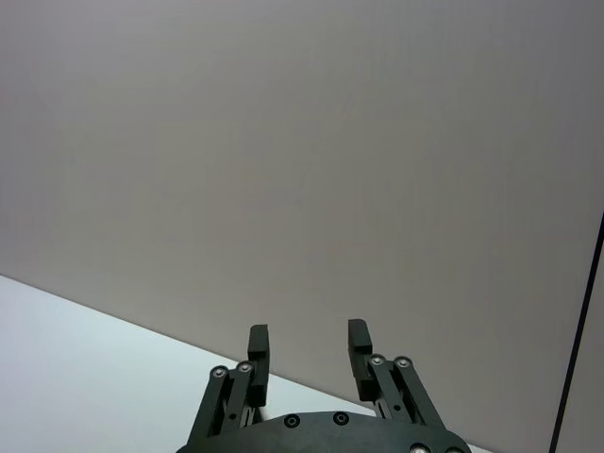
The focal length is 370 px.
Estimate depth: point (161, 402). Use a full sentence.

The range from the camera to point (161, 402) is 419 mm.

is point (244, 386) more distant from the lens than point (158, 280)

Nope.

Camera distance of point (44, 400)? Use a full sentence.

Looking through the camera, point (44, 400) is about 407 mm away.

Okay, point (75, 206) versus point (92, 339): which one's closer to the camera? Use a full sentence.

Between point (75, 206) and point (92, 339), the lens is nearest to point (92, 339).

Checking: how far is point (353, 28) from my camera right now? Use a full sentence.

From the lens, point (353, 28) is about 358 mm away.

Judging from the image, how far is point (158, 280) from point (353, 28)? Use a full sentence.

The estimated distance from point (353, 28) to point (158, 280) is 423 mm.

